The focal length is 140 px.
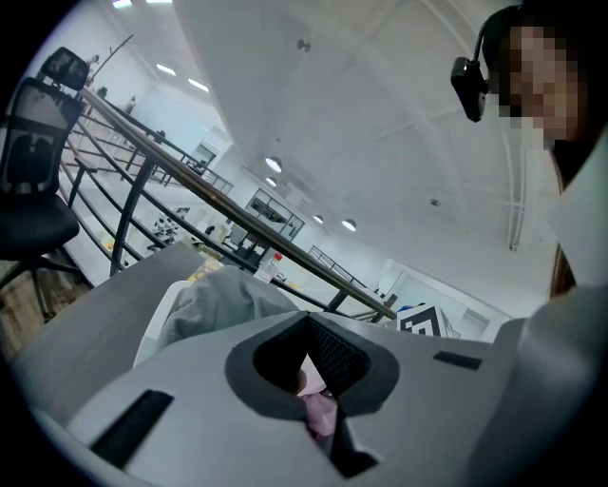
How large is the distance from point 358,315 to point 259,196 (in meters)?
6.196

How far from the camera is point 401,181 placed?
3.066m

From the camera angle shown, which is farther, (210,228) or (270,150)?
(210,228)

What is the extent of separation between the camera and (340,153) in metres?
3.538

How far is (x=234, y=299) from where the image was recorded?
0.528 feet

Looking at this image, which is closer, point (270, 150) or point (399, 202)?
point (399, 202)

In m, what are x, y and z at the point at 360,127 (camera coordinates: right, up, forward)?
(1.172, 2.446, 2.526)

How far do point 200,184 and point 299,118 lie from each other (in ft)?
12.491

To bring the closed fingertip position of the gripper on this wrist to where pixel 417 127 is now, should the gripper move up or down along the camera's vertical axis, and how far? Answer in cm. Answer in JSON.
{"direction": "up", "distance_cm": 203.4}

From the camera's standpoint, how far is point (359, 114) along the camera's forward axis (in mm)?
2244

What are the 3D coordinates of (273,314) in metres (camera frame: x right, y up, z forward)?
(-0.048, -0.106, 0.192)

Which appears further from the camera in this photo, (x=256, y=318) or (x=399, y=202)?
(x=399, y=202)

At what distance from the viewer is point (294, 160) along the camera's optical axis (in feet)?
16.039

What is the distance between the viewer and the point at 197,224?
637.7 cm

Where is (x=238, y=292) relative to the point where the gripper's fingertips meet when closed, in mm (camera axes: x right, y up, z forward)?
(-96, -14, 63)

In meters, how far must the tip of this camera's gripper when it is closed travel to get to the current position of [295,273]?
7.905

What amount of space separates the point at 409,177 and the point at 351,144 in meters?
1.628

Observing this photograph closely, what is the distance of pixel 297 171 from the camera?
5.501 m

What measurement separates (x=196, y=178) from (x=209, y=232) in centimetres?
774.0

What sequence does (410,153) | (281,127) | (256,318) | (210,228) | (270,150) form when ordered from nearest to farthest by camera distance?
(256,318), (410,153), (281,127), (270,150), (210,228)

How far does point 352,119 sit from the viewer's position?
243.1 centimetres

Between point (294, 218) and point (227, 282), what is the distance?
716.5cm

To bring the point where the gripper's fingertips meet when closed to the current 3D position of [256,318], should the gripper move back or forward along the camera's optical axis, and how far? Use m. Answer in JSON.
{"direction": "forward", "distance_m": 0.059}

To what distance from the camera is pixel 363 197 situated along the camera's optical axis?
4591mm

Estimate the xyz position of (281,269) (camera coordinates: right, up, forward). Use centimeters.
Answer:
(-139.7, -163.0, 805.5)

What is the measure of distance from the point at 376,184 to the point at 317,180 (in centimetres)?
236.0

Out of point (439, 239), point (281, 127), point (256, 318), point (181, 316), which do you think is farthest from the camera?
point (281, 127)
